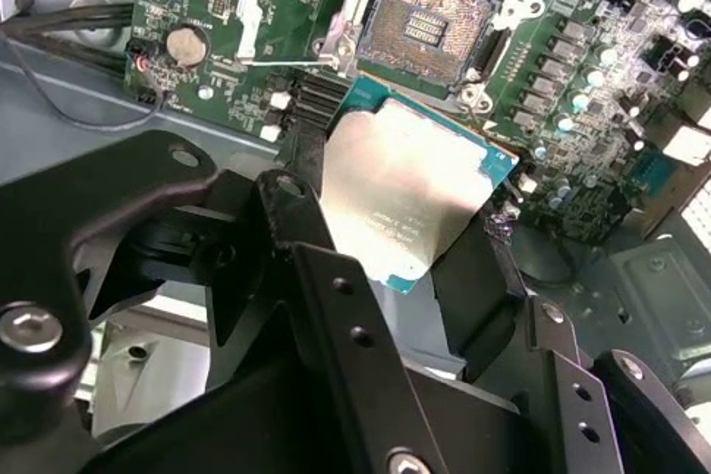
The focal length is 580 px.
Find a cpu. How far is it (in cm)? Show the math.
Pixel: (405, 179)
Opposite edges: (325, 150), (464, 228)
Size in the image = sqrt((464 - 325)^2 + (228 - 150)^2) = 159 px
Actual size: about 4.0 cm
Depth = focal length * actual size / size in the image = 580 * 4.0 / 159 = 14.6 cm
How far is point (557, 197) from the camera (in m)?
0.345
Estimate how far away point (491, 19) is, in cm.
28.9
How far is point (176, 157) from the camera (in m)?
0.103
